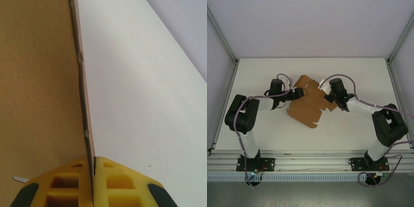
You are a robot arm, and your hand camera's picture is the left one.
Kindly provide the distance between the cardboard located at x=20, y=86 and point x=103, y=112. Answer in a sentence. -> Point x=103, y=112 lies at a distance from the cardboard located at x=20, y=86 of about 12.0 centimetres.
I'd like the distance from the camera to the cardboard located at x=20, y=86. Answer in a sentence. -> The depth at the cardboard located at x=20, y=86 is 13.6 centimetres.
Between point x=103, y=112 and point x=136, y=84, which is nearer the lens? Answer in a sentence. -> Between point x=136, y=84 and point x=103, y=112, the one closer to the camera is point x=103, y=112.
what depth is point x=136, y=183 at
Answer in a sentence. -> The image puts point x=136, y=183 at a depth of 6.5 centimetres.
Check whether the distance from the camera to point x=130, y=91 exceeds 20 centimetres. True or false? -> true
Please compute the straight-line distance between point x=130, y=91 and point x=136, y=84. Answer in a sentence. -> distance from point x=130, y=91 to point x=136, y=84 is roughly 1.9 centimetres
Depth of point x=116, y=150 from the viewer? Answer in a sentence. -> In this image, the depth of point x=116, y=150 is roughly 22.5 centimetres.
